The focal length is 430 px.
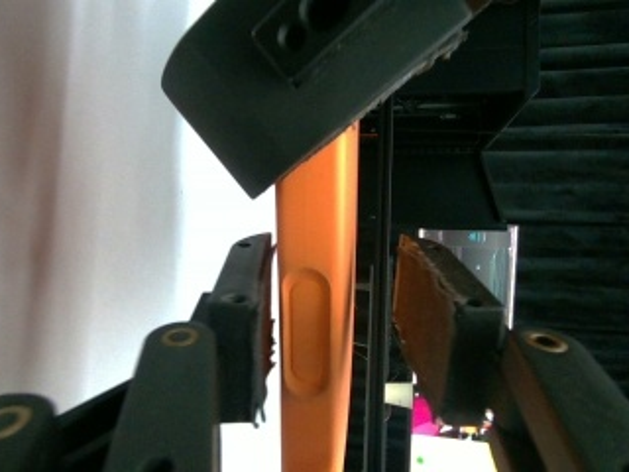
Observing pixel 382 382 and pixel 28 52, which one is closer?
pixel 28 52

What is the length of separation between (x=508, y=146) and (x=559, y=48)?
420 millimetres

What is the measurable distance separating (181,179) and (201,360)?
165mm

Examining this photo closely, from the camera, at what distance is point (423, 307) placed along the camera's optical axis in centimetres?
8.8

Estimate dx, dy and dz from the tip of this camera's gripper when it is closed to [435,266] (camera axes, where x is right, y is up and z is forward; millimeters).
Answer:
(21, 0, -25)

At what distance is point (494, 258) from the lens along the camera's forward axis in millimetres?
1355

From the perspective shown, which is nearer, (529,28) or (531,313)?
(529,28)

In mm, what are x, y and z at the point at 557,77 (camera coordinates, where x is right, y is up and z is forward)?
(944, 617, 1702)

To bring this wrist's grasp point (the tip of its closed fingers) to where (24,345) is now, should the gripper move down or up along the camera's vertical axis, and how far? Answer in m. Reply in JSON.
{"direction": "down", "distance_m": 0.026}

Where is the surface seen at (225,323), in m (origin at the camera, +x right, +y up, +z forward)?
(-0.015, -0.015, 0.072)

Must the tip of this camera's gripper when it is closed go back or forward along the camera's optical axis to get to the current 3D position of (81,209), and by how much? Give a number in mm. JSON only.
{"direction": "forward", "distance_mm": 30}

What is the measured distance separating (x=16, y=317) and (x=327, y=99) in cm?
11.5

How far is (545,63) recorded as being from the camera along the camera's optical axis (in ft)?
5.64

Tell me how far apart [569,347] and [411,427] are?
1.42m

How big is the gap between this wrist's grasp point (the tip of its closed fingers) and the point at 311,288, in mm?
37

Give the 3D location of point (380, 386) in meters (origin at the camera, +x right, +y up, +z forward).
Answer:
(0.156, -0.359, 1.026)

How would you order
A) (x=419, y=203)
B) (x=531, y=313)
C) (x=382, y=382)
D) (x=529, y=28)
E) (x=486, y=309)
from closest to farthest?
(x=486, y=309) → (x=382, y=382) → (x=529, y=28) → (x=419, y=203) → (x=531, y=313)

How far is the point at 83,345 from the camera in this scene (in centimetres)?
14.7

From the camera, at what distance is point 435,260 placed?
0.09 metres

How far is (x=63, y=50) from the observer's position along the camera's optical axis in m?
0.13

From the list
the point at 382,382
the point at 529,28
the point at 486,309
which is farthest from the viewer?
the point at 529,28

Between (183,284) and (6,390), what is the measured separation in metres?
0.10

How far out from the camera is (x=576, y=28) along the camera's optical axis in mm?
1705

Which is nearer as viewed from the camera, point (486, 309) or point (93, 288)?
point (486, 309)

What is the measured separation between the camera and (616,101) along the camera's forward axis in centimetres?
168.7

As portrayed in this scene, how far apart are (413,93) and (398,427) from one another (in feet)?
3.40

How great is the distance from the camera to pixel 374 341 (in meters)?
1.05
